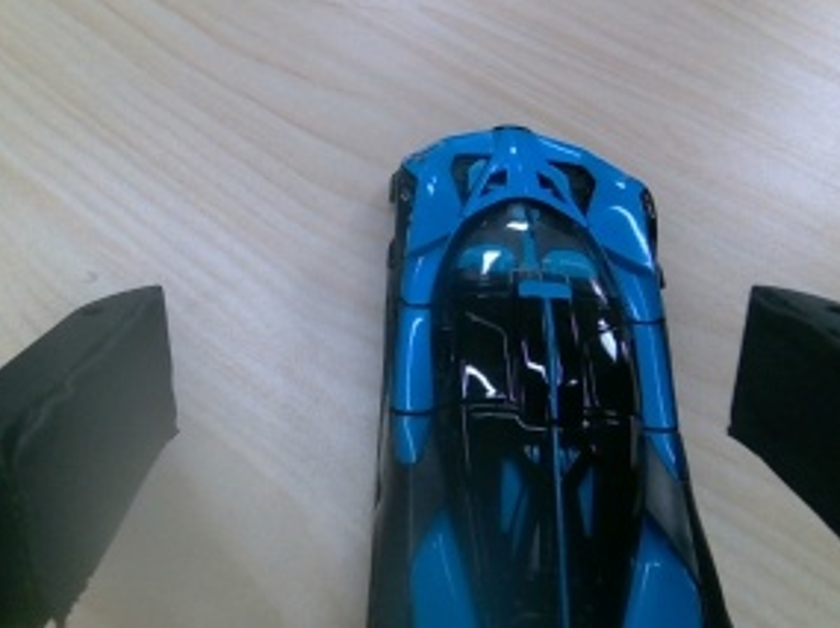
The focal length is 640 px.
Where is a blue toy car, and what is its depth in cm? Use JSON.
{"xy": [540, 532], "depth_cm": 11.7}
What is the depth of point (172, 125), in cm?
19.7
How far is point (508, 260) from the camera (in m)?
0.147
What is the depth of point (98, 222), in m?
0.179
